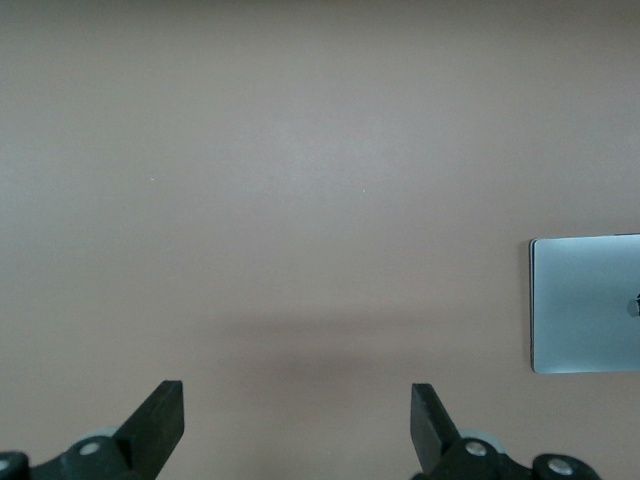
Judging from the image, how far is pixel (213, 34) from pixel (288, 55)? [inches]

Approx. 4.7 inches.

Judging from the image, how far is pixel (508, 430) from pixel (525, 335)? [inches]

Approx. 6.0 inches.

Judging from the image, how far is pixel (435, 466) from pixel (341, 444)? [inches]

Approx. 22.5 inches.

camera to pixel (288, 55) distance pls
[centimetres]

Approx. 58.6 centimetres.

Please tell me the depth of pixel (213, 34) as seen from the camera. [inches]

Approx. 23.2 inches.

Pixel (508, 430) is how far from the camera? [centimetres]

Approx. 60.5 centimetres.

